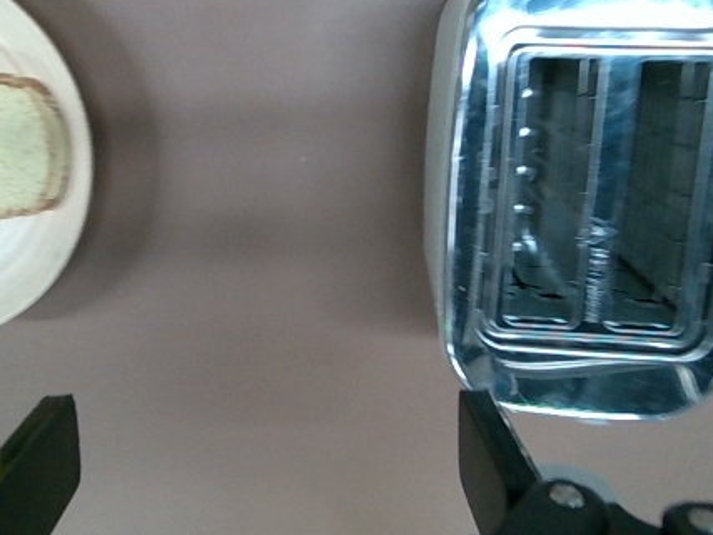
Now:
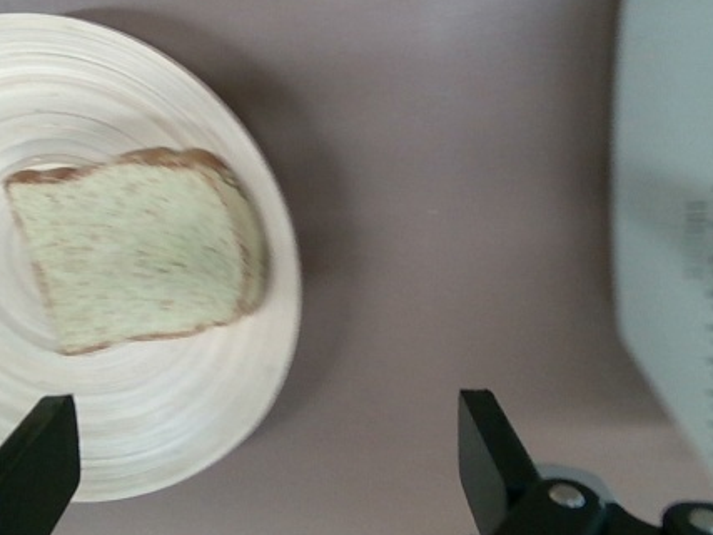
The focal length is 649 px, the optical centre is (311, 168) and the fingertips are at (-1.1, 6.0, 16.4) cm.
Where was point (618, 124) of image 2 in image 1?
[429, 104]
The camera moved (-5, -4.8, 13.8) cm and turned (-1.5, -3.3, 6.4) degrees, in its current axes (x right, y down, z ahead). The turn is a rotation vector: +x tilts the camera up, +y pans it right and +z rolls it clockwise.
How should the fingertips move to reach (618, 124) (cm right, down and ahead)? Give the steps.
Same point in image 1: (429, 104)
Lens distortion: small
Corrected for the turn = (429, 104) rotated by (1.5, 3.3, -6.4) degrees = (459, 71)
Parallax in x = 459 - 618 = -159 px
Pixels from centre = 459 - 311 = 148 px
Depth = (focal length * move right - pixels from centre * move ahead) / parallax = (649 * (-5) - 148 * 13.8) / (-159) = (-3245 - 2042.4) / (-159) = -5287.4 / (-159) = 33.3 cm
Right of the camera ≈ 15.9 cm
Down from the camera ≈ -2.2 cm
Offset = (right, down, depth) - fingertips = (15.9, -2.2, 33.3) - (-1.1, 6.0, 16.4) = (17.0, -8.2, 16.9) cm
Between the fingers? no
